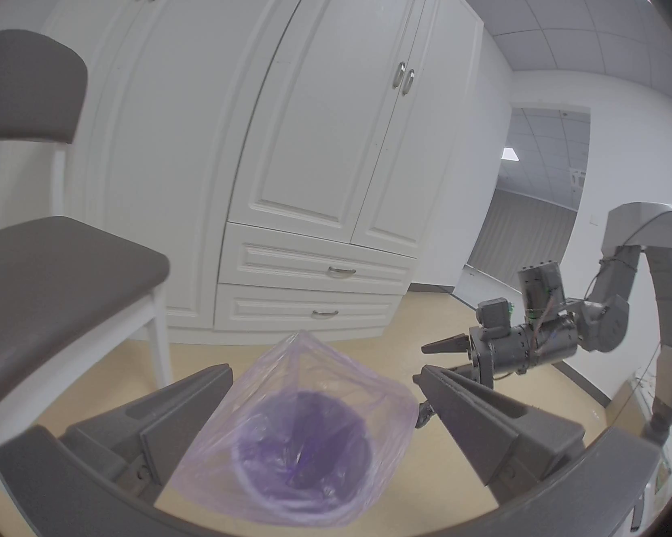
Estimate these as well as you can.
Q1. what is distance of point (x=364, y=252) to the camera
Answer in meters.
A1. 0.753 m.

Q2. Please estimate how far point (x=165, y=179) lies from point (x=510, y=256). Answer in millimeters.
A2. 7122 mm.

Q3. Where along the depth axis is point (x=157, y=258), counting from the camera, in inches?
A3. 9.5 in.

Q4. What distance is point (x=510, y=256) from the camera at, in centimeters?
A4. 499.4 cm.

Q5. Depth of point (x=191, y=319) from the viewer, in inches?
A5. 22.3 in.

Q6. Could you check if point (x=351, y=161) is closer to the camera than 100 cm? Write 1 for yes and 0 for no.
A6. 1

